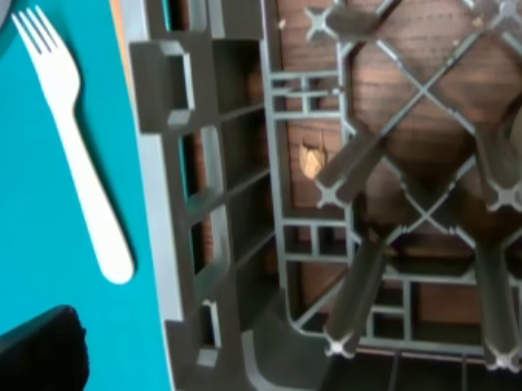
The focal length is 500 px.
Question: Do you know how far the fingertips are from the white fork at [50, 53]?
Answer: 9.8 in, roughly.

